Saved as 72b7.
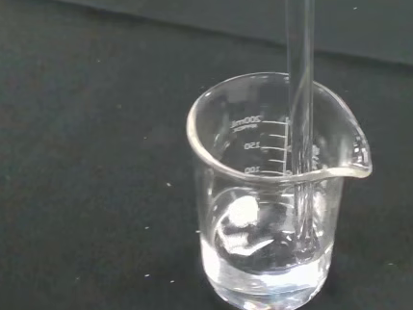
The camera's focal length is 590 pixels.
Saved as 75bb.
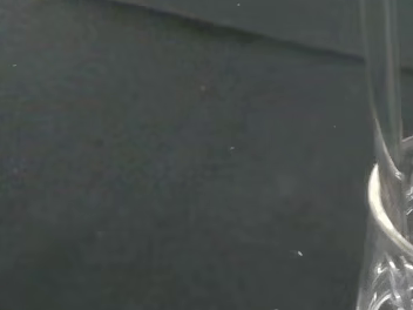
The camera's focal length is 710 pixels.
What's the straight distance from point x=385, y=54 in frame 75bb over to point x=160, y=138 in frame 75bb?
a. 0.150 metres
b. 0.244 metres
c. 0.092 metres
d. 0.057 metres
a.

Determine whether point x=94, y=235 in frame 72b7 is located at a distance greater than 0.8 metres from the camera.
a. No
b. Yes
a.

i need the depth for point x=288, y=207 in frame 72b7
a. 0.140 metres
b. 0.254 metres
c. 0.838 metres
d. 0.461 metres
b.

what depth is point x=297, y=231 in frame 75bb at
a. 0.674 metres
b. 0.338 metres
b.

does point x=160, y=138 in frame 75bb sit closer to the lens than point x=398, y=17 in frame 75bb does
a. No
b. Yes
b.

